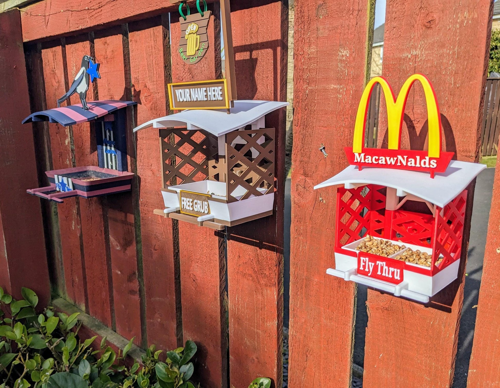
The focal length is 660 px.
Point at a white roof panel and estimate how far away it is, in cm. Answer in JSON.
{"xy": [414, 180], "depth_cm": 80.5}
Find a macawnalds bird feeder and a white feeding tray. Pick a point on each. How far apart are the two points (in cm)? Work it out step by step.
Macawnalds bird feeder: at (400, 206), depth ≈ 91.8 cm
White feeding tray: at (221, 202), depth ≈ 97.7 cm
Gap in the image plane ≈ 25.1 cm
Depth gap = 97.7 - 91.8 = 5.9 cm
Straight-line distance = √(gap in the image plane² + depth gap²) = √(25.1² + 5.9²) = 25.8 cm
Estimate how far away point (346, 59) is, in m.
0.95
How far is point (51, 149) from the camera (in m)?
1.67
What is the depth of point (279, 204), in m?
1.08
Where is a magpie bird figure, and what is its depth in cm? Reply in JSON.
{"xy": [82, 81], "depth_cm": 127.1}
